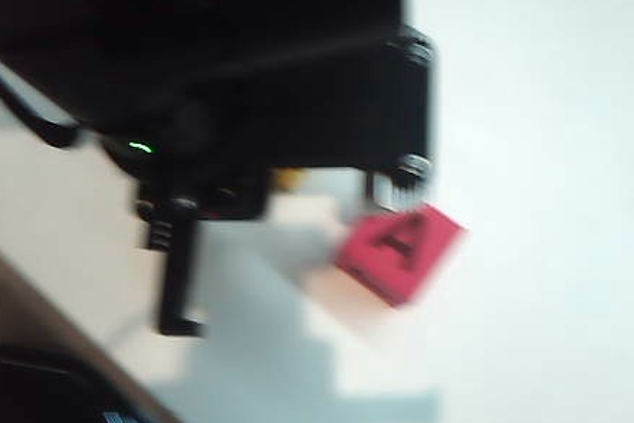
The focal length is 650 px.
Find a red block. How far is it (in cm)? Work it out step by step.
Pixel: (393, 251)
Edges: (362, 219), (433, 271)
Size in pixels = √((433 − 362)² + (271 − 219)²) = 88 px
Actual size ≈ 4.7 cm
Depth = focal length × actual size ÷ size in pixels = 650 × 4.7 ÷ 88 = 34.7 cm
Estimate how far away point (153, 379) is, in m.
0.379
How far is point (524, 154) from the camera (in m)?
0.418
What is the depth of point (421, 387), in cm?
38.7
